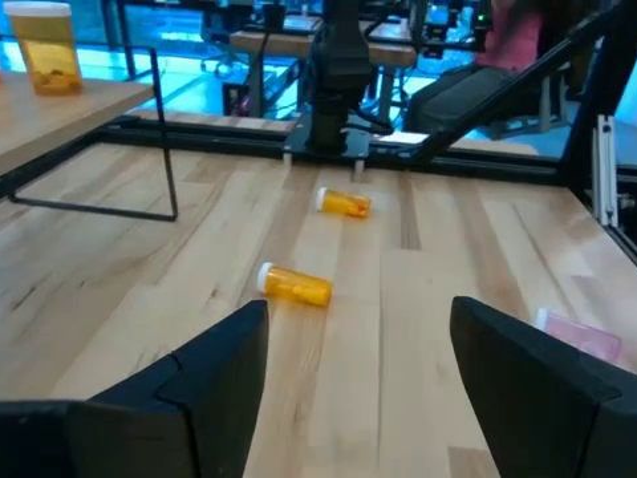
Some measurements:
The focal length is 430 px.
Question: How much space is there between your fingertips and the white cap near [267, 266]? Reply in plain English.
Answer: The fingertips are 0.275 metres from the white cap near [267, 266].

